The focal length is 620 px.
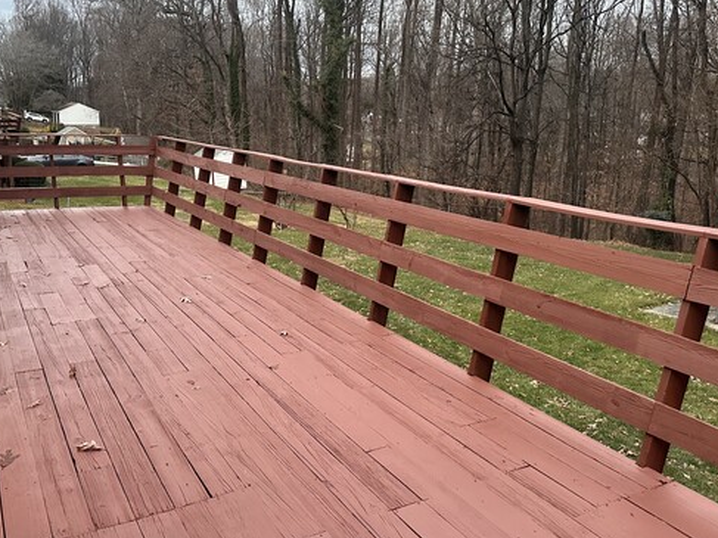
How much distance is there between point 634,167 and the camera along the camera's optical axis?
17.0m

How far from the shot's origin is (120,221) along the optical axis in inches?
276

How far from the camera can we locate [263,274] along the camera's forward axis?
4962 mm

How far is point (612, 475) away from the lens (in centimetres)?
230

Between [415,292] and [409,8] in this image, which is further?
[409,8]

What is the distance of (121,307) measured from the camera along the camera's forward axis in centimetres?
394

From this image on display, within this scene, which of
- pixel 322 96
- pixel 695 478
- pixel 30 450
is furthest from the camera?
pixel 322 96

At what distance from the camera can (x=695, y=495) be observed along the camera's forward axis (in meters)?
2.22

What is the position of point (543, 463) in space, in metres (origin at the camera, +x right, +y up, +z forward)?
(0.68, -0.72, 2.35)

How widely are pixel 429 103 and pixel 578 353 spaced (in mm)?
12864

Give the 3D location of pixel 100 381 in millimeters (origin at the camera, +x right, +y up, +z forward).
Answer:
(-1223, -531, 2847)

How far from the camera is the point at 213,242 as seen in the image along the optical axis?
6.02 m

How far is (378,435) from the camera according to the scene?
2.48 m

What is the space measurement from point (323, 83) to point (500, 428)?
12.2 m

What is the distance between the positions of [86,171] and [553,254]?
6.45 metres

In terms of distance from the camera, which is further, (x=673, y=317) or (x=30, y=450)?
(x=673, y=317)

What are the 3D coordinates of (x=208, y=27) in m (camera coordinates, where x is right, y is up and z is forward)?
(-4.75, 7.63, 19.12)

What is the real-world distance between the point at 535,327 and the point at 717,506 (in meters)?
3.88

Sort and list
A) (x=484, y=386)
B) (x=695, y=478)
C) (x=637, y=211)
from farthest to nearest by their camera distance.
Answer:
(x=637, y=211) → (x=695, y=478) → (x=484, y=386)

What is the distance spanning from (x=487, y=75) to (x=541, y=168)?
13.8 feet

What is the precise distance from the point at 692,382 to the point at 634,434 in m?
1.53

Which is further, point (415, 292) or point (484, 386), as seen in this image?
point (415, 292)

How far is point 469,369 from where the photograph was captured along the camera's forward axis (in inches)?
123
